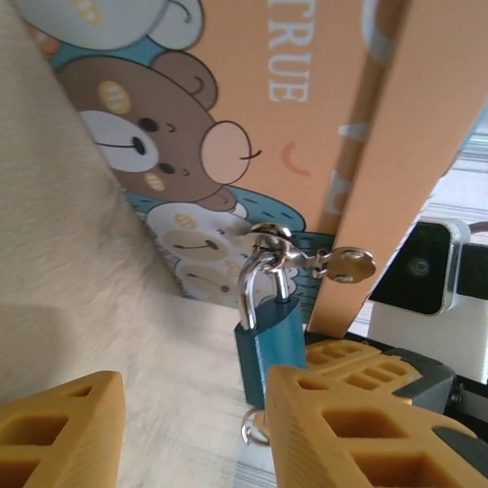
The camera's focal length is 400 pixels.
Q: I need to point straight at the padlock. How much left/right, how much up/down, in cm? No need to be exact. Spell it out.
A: two centimetres right / zero centimetres up
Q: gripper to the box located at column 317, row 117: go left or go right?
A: right
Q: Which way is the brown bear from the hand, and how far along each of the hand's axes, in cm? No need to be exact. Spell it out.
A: one centimetre left / six centimetres up / one centimetre forward
